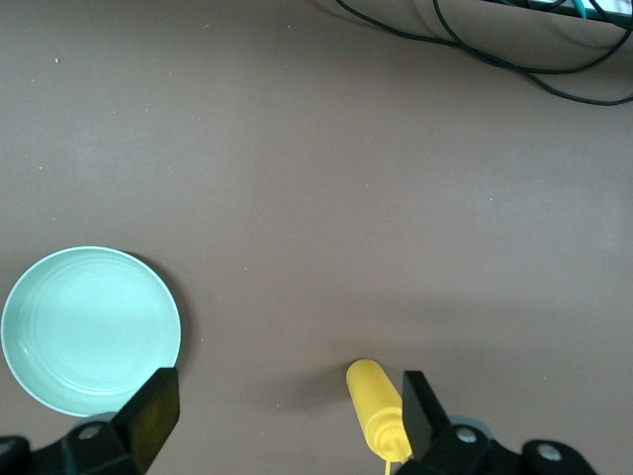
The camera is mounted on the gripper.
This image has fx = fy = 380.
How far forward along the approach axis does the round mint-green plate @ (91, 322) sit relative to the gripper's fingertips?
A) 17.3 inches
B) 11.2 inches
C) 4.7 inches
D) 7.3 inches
B)
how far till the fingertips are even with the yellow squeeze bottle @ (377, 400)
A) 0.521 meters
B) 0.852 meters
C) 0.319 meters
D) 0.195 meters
D)
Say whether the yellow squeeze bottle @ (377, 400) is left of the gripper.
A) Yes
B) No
B)
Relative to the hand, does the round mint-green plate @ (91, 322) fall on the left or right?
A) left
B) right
A)
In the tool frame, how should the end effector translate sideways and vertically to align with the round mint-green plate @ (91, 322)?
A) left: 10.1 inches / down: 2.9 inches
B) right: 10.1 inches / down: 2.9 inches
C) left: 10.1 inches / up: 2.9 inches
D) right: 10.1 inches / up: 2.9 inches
A)
